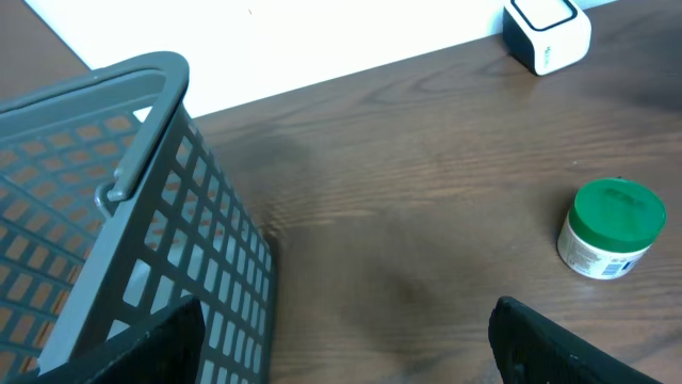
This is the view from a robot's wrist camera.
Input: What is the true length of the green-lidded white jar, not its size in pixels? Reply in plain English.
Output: Tip to tip, the green-lidded white jar measures about 9.9 cm.
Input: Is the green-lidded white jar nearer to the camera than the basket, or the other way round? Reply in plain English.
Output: Looking at the basket and the green-lidded white jar, the camera sits closer to the green-lidded white jar.
